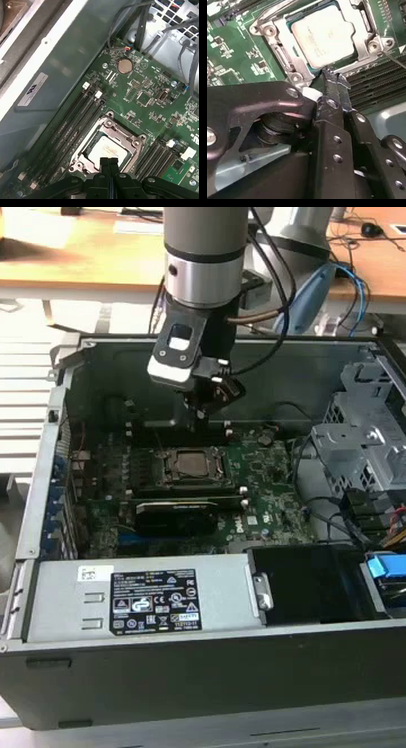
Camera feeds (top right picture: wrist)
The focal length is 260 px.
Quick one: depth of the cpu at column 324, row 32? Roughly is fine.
20cm

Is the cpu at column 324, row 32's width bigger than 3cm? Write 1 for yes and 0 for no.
1

